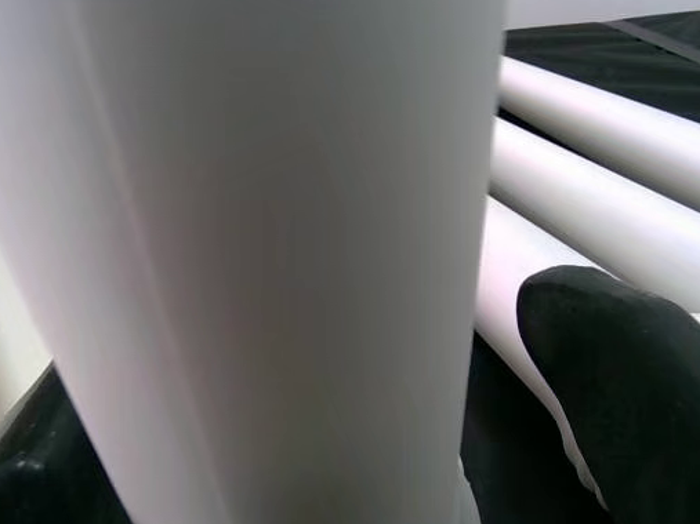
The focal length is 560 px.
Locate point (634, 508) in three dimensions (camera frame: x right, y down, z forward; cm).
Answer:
(3.4, 2.9, 6.9)

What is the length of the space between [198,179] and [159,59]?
11 millimetres

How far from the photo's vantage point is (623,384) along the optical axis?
0.072m

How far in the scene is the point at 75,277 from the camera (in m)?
0.054

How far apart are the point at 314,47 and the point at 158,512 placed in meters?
0.052

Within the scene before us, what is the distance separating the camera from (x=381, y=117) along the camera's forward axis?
5.1cm

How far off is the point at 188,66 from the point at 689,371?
0.062 meters

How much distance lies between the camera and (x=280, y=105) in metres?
0.048

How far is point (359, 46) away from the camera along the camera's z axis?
0.155ft

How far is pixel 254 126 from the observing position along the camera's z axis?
0.049 meters

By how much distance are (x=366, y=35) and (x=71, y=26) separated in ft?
0.077

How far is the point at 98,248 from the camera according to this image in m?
0.052

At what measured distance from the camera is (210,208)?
51 millimetres

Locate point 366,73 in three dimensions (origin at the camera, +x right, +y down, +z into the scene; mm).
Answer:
(1, -16, 48)

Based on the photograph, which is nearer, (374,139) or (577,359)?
(374,139)

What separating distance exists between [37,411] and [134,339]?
1.8 centimetres

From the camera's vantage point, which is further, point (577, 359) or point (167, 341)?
point (577, 359)

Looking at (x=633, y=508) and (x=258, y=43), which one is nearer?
(x=258, y=43)

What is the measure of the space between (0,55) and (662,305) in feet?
0.262

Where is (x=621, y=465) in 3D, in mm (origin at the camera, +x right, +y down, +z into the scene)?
(33, 25, 71)

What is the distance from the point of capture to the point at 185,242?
0.171 feet
